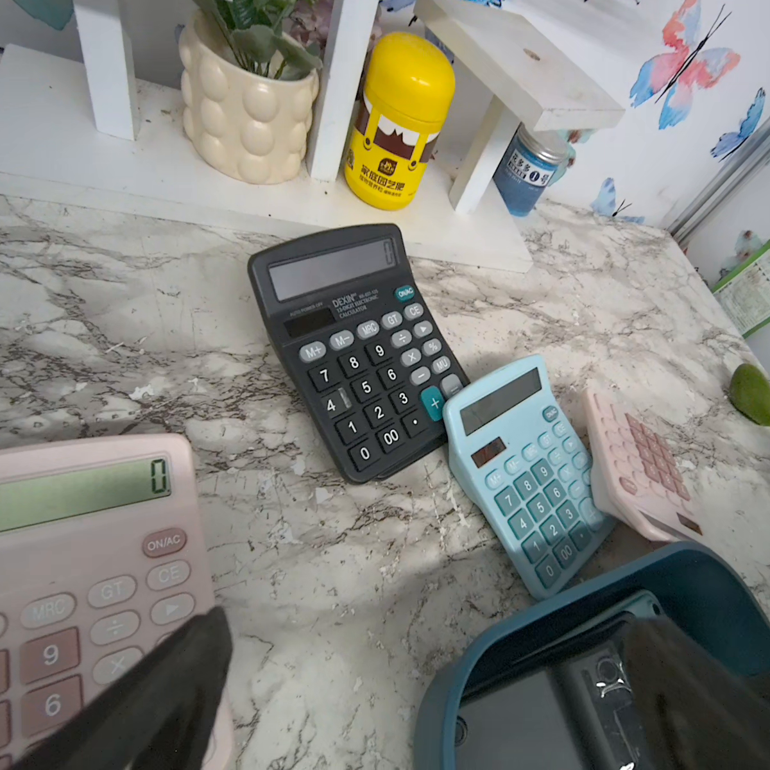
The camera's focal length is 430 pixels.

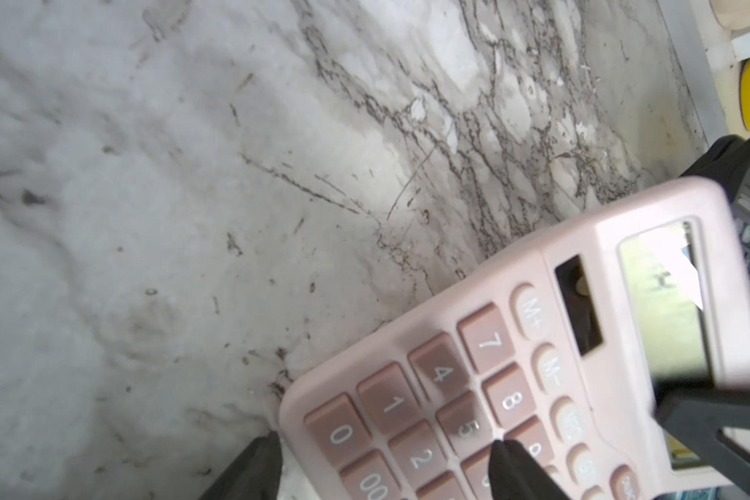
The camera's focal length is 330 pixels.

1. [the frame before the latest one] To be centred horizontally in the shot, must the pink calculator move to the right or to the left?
right
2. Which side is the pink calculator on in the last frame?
right
